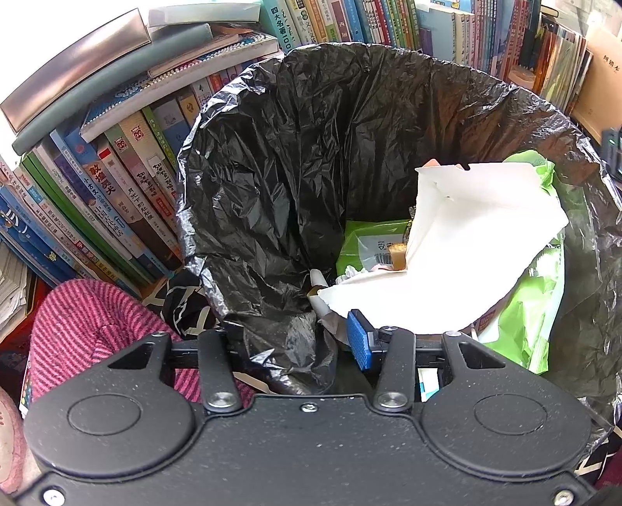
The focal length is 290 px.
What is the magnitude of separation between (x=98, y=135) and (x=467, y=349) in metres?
0.303

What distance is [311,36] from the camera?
264 mm

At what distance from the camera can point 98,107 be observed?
194 millimetres

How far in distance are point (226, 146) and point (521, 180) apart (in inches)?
7.99

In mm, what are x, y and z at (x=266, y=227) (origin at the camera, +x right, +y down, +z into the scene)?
(-28, -12, 183)

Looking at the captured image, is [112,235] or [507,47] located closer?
[112,235]

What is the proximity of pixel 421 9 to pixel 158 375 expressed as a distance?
455 mm

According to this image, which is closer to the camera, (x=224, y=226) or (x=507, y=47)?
(x=224, y=226)

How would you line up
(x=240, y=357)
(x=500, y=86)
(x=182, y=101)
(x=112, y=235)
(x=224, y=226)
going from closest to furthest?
(x=240, y=357) < (x=224, y=226) < (x=500, y=86) < (x=182, y=101) < (x=112, y=235)

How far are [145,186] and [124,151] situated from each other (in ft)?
0.165

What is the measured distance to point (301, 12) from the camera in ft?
0.777

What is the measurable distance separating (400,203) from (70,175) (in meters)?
0.336

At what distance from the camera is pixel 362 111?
23.2cm

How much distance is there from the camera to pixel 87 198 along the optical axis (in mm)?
226

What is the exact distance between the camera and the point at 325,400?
6.2 centimetres

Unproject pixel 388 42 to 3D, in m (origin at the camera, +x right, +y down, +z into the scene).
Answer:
(0.105, -0.274, 0.310)

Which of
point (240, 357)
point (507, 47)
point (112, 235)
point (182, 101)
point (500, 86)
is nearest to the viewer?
point (240, 357)

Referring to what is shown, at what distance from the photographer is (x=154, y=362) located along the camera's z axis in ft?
0.233

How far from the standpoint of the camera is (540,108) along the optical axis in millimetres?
156

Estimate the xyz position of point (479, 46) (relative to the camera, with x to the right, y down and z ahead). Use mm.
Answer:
(271, -319, 322)

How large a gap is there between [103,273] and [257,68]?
0.290 m

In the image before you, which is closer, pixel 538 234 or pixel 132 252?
pixel 538 234

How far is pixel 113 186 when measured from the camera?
24.2 centimetres
